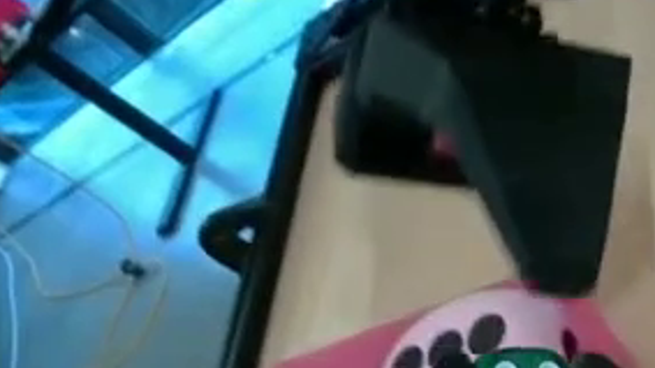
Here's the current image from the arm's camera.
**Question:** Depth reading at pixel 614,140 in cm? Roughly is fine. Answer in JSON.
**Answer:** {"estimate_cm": 14}

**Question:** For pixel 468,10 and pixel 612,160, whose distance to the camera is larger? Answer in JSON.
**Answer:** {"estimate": "pixel 468,10"}

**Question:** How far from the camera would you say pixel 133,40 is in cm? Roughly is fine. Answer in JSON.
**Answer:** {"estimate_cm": 370}

